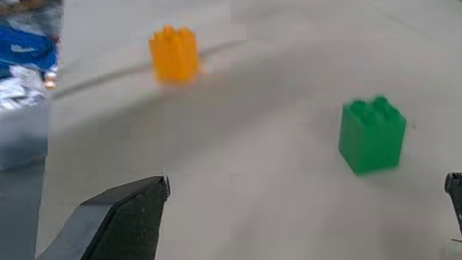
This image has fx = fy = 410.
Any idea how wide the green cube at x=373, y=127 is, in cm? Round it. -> 4 cm.
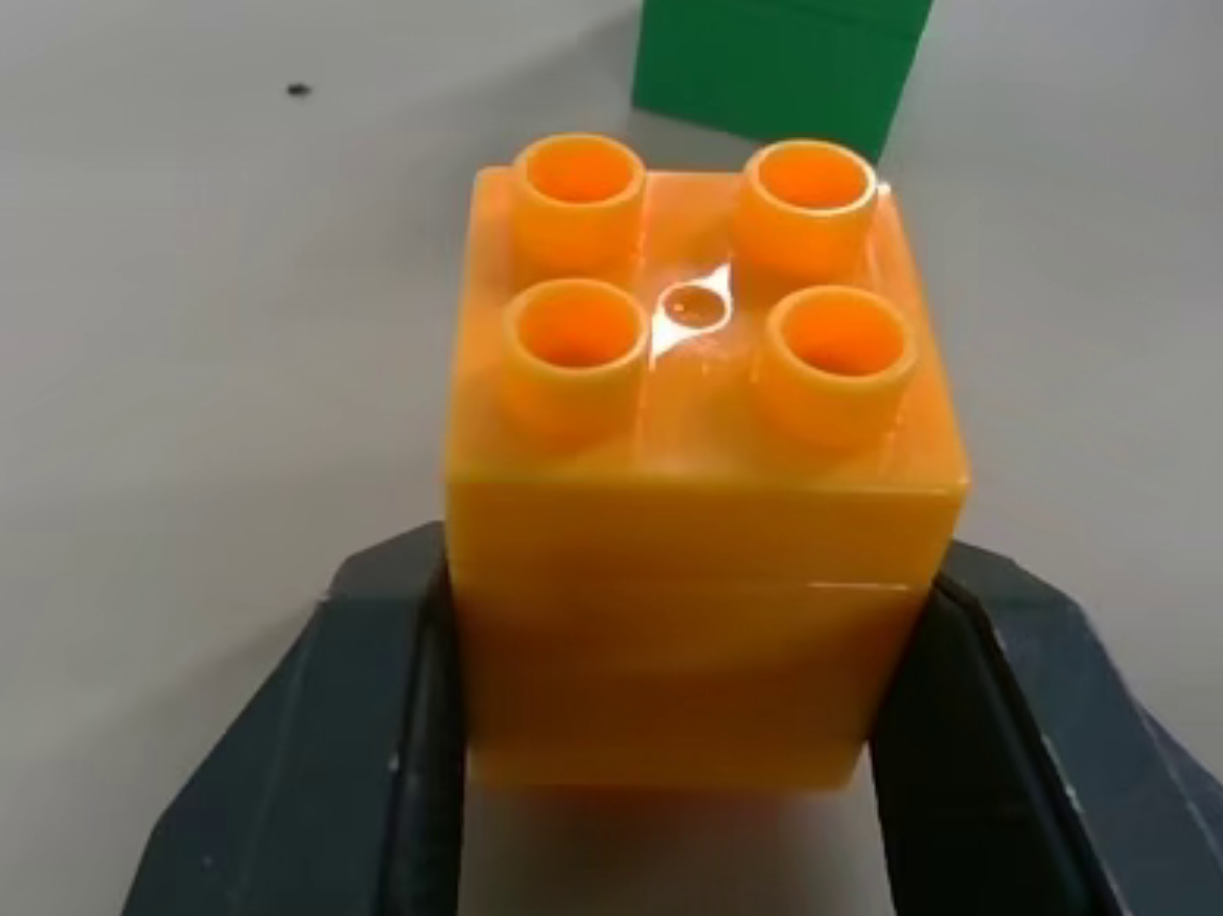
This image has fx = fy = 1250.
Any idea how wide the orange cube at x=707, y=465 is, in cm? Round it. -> 3 cm.
